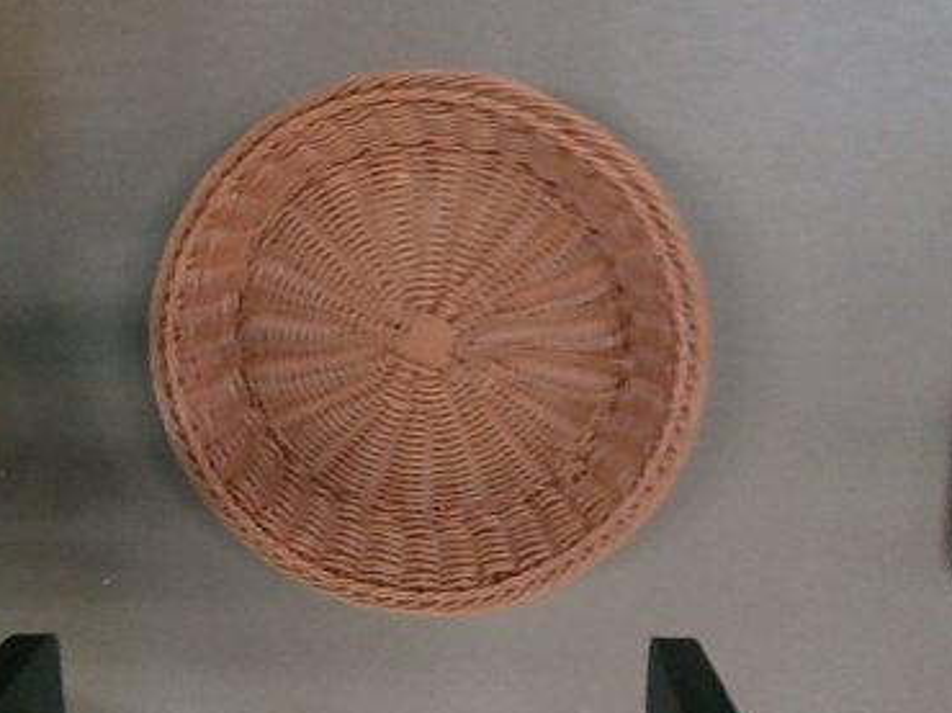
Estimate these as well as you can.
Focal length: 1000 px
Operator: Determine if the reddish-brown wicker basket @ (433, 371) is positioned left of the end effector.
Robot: nope
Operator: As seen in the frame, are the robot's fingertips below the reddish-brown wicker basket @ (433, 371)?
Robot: yep
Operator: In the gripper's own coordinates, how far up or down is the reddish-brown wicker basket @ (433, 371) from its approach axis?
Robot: down by 3.6 centimeters
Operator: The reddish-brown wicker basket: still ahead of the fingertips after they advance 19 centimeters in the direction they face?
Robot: yep
